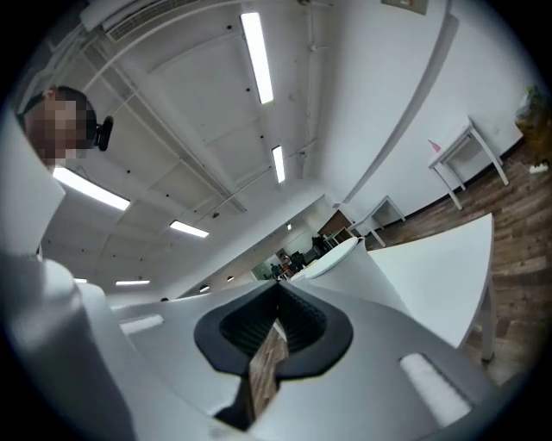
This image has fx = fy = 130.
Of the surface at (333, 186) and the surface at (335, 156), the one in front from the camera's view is the surface at (335, 156).
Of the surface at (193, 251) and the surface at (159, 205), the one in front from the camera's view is the surface at (159, 205).
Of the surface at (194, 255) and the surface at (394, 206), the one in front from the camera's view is the surface at (394, 206).
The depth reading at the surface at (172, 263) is 3.81 meters.
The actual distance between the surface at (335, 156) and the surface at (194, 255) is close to 5.16 meters.
